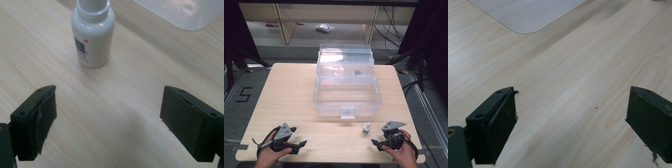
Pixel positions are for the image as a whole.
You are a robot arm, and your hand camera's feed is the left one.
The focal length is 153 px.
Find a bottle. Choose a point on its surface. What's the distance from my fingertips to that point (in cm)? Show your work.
Where the fingertips would meet: at (106, 92), depth ≈ 11.2 cm
Bottle: at (92, 33), depth ≈ 9.8 cm
Ahead = object depth - fingertip depth = 9.8 - 11.2 = -1.4 cm
Right of the fingertips ≈ -1.0 cm
Down from the fingertips ≈ -3.9 cm
Distance = √(ahead² + right² + down²) = √((-1.4)² + (-1.0)² + (-3.9)²) = 4.3 cm
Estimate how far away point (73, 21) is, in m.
0.10
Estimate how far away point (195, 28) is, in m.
0.16
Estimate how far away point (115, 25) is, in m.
0.16
